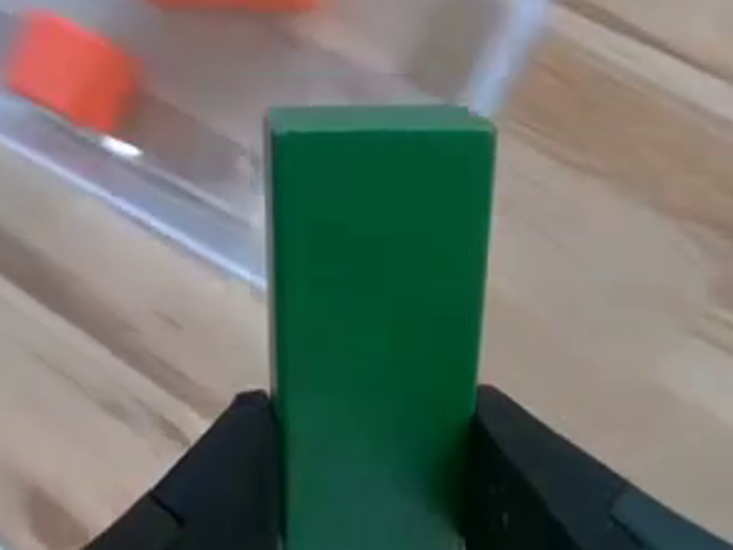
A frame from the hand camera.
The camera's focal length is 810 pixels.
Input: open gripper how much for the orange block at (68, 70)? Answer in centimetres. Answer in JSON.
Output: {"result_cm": 2.9}
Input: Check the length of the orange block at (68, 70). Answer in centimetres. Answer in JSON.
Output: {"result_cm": 4.4}
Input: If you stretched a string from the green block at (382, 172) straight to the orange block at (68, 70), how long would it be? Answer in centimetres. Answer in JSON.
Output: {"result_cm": 20.8}
